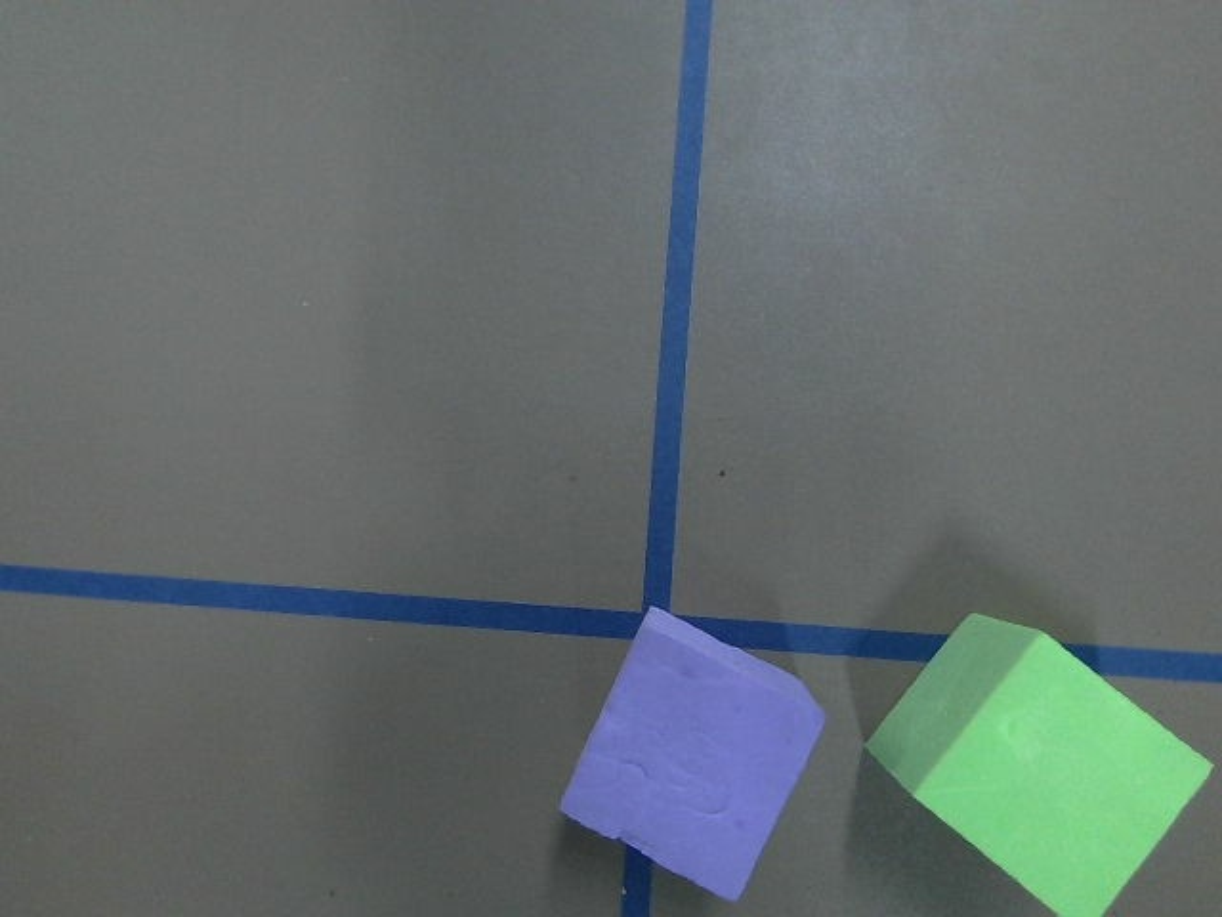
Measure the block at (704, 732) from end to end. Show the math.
Real size ≈ 6.5 cm
Opposite edges: (644, 853), (744, 653)
Size in the image = √((744 - 644)² + (853 - 653)²) = 224 px
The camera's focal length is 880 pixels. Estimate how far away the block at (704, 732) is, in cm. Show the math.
Distance from the camera = focal length · real size / size in the image = 880 · 6.5 / 224 = 25.5 cm
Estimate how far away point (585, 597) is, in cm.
32.2
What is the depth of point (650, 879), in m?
0.313
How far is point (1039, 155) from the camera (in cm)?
32.0
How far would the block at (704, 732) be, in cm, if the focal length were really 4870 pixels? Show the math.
Distance from the camera = focal length · real size / size in the image = 4870 · 6.5 / 224 = 141.3 cm
